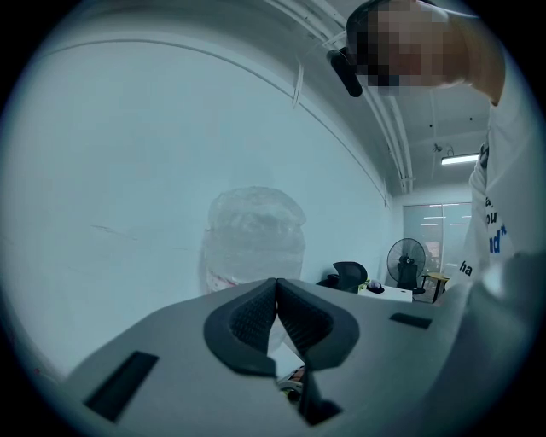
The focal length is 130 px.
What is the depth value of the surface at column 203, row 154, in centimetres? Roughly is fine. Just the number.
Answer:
40
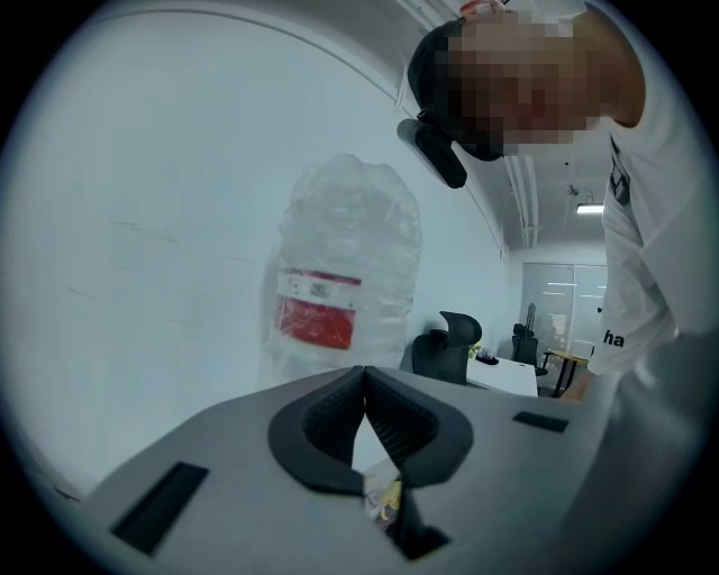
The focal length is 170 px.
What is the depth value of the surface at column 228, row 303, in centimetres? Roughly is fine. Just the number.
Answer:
31
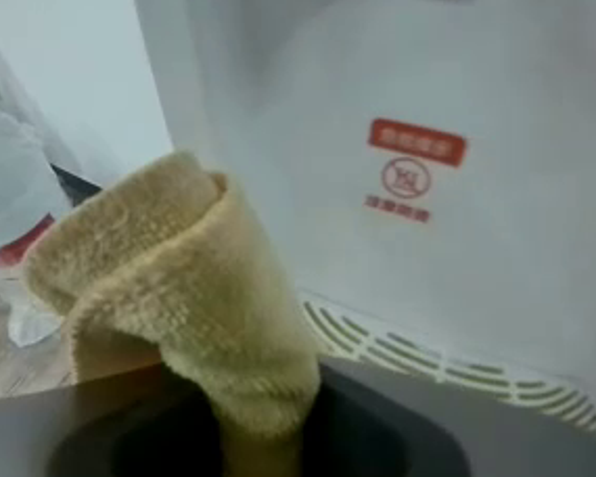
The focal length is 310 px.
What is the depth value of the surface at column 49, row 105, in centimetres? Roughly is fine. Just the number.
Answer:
69
